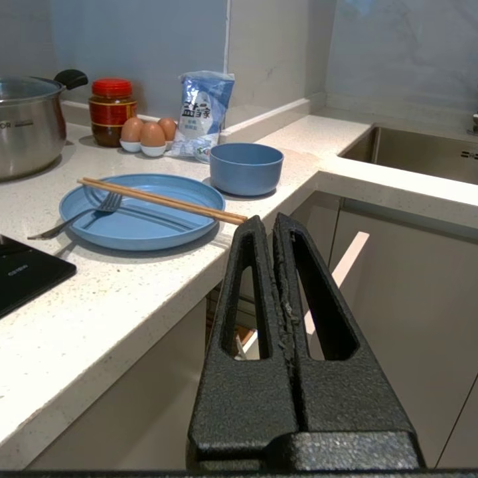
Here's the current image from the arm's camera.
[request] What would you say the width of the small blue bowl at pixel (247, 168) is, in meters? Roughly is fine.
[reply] Approximately 0.11 meters.
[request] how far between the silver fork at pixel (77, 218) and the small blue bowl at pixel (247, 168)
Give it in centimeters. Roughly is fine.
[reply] Approximately 24 centimeters.
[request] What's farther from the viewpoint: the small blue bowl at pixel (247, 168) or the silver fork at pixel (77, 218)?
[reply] The small blue bowl.
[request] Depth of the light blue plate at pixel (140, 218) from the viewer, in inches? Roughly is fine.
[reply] Approximately 22 inches.
